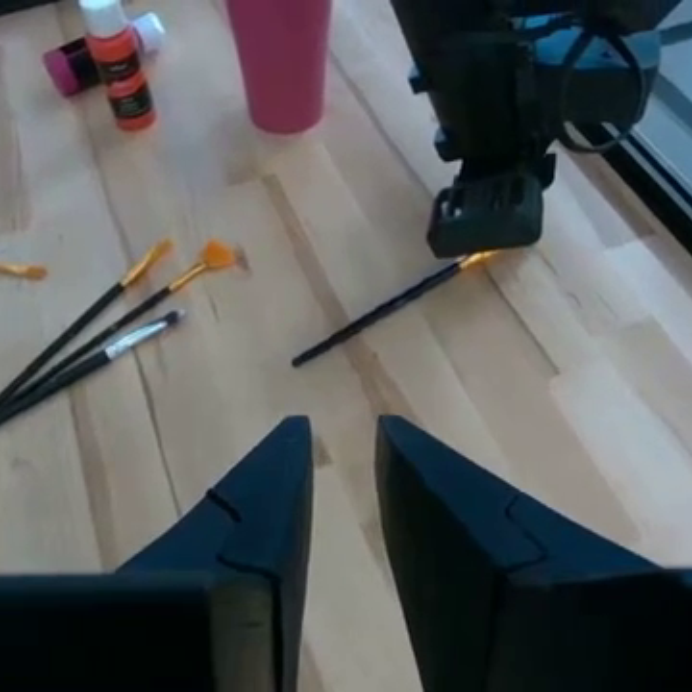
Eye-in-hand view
Q: Is the left half of the image free of the orange bottle at x=110, y=29?
(A) no
(B) yes
A: (A)
Q: Would a robot that believes the paintbrush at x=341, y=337 is further left than the orange bottle at x=110, y=29 in this view be mistaken?
(A) yes
(B) no
A: (A)
Q: After applying np.flipud to the image, which would appear higher, the paintbrush or the orange bottle at x=110, y=29?
(A) the orange bottle
(B) the paintbrush
A: (B)
